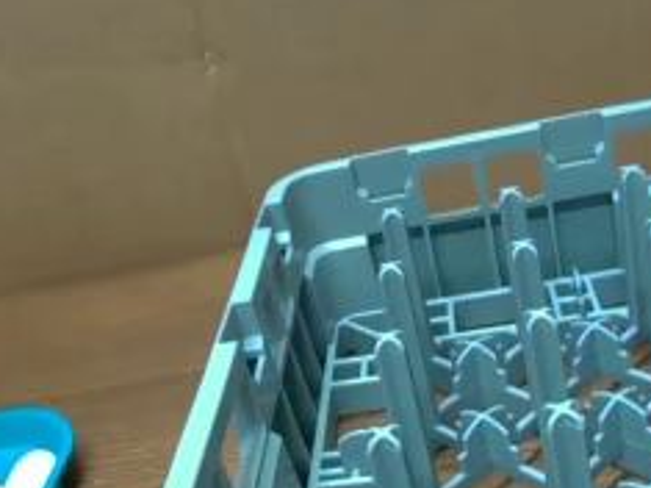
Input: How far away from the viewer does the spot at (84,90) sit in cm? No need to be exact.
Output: Close to 61cm.
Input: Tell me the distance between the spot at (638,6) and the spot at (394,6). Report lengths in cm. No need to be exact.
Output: Just about 15cm.
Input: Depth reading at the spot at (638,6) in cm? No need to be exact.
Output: That's 56cm.
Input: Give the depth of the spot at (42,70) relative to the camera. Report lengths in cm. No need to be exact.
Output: The spot at (42,70) sits about 61cm away.
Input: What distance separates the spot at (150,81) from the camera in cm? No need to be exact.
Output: 60cm from the camera.
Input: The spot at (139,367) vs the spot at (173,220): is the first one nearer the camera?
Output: Yes.
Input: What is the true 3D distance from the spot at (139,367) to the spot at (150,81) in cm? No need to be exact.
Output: Roughly 19cm.
